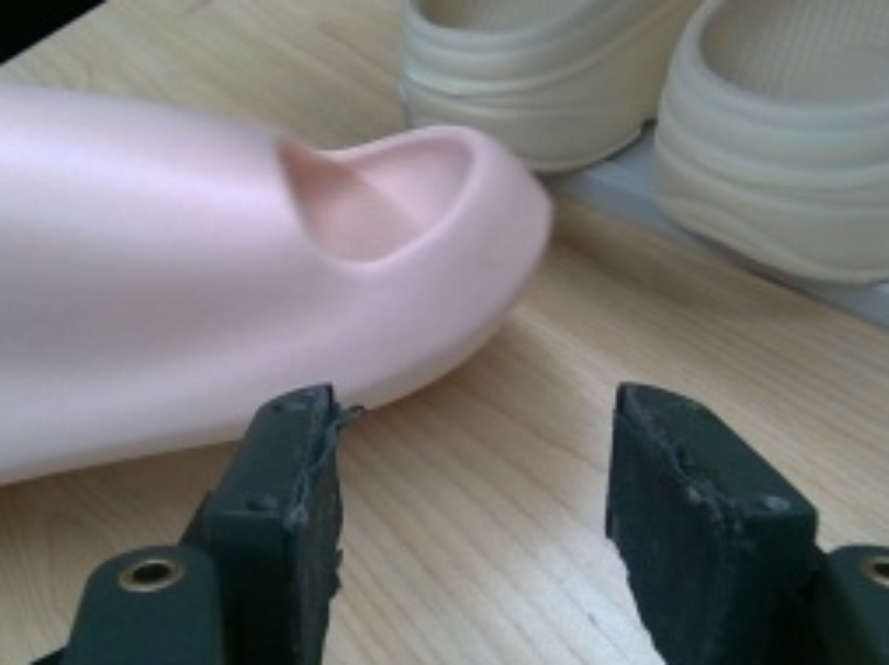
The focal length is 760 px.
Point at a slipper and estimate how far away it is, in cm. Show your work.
Location: (166, 267)
Opposite edges: (51, 91), (131, 456)
Size in the image = sqrt((131 - 51)^2 + (456 - 91)^2) = 374 px
Physical size: about 9.0 cm
Depth = focal length * physical size / size in the image = 760 * 9.0 / 374 = 18.3 cm
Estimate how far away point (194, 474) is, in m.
0.238
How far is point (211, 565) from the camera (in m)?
0.071
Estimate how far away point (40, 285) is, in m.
0.172
